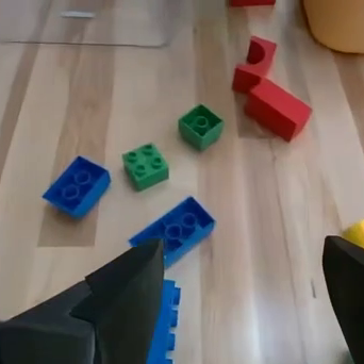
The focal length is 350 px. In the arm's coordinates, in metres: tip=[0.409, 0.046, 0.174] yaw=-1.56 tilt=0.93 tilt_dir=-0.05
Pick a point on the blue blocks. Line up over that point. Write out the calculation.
Blue blocks: pixel (174, 228)
Going straight down, the gripper lands at: (207, 344)
Gap right in the picture ≈ -0.029 m
Gap up in the picture ≈ 0.083 m
Picture right, in the arm's axes = (cos(yaw), sin(yaw)) = (cos(-1.56), sin(-1.56)) = (0.011, -1.000)
Picture up, in the arm's axes = (-sin(yaw), cos(yaw)) = (1.000, 0.011)
Move = gap right × picture right + gap up × picture up = -0.029 × (0.011, -1.000) + 0.083 × (1.000, 0.011) = (0.083, 0.030) m
New position = tip + move = (0.409, 0.046) + (0.083, 0.030) = (0.492, 0.076) m
Length of the move = √(0.083² + 0.030²) = 0.088 m
Lined up to begin with (within 0.02 m)? 0.088 ≥ 0.02, so no
